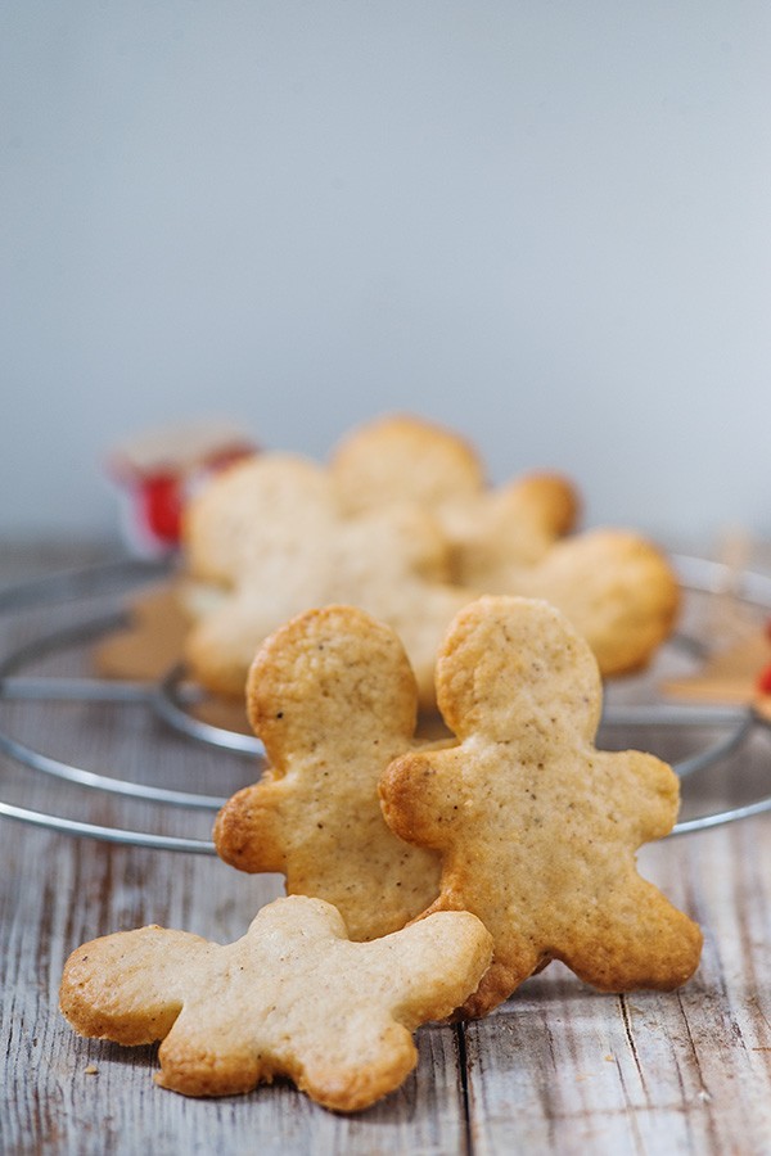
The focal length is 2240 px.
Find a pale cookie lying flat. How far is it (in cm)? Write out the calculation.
Pixel: (276, 1001)
Opposite edges: (61, 1005), (473, 989)
Size in the image = √((473 - 61)² + (1005 - 989)²) = 412 px
True size ≈ 6.8 cm
Depth = focal length × true size / size in the image = 2240 × 6.8 / 412 = 37.0 cm
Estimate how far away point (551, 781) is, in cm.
38.9
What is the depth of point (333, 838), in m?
0.393
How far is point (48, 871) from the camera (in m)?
0.454
